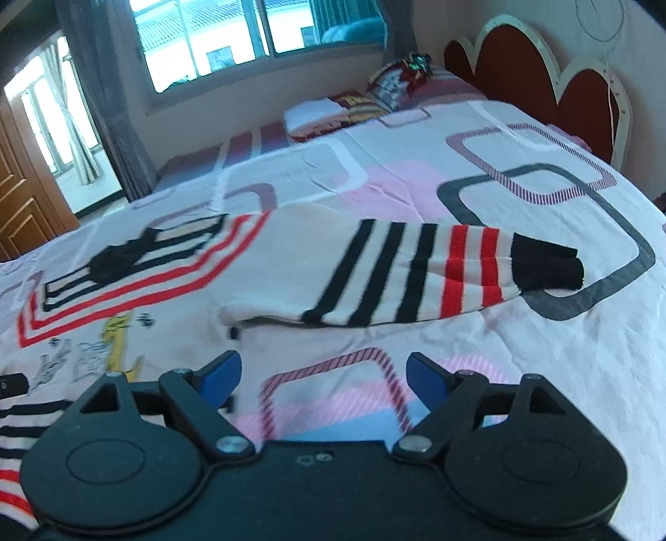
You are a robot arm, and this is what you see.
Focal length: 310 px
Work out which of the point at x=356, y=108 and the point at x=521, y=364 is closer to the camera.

The point at x=521, y=364

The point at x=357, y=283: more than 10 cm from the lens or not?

Yes

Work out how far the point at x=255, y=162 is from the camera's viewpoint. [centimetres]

57.9 cm

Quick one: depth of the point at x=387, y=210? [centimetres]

37.5 cm

